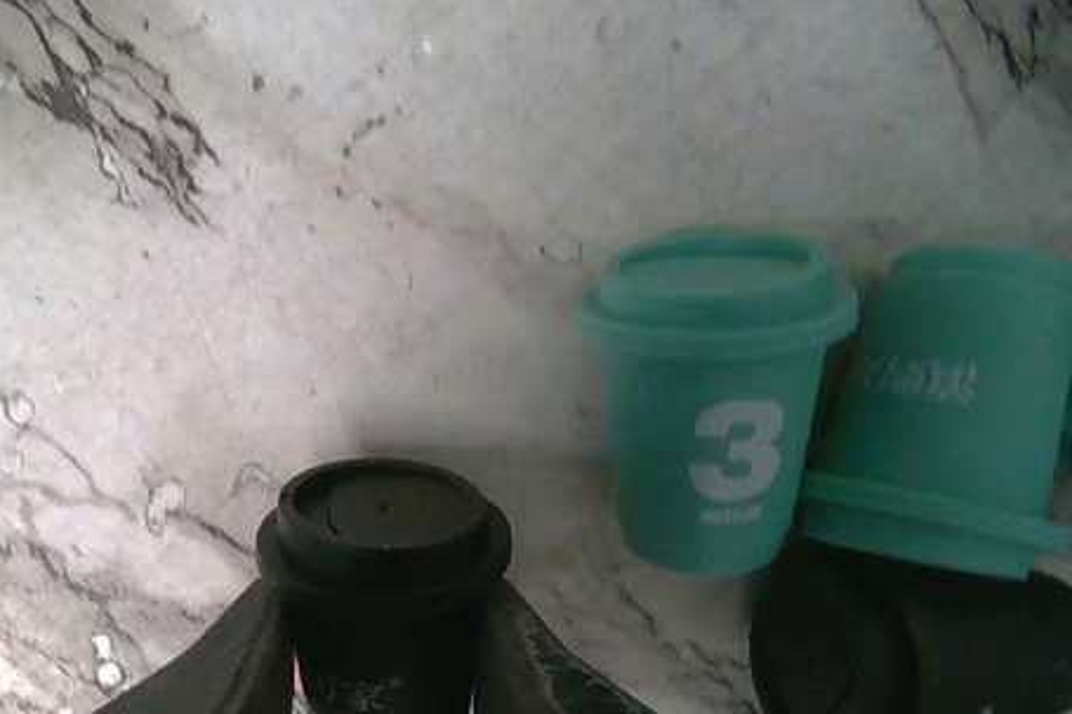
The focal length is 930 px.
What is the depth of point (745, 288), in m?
0.12
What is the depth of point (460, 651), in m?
0.13
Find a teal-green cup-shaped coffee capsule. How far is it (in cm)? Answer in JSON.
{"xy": [715, 321], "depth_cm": 11.6}
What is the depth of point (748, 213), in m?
0.14
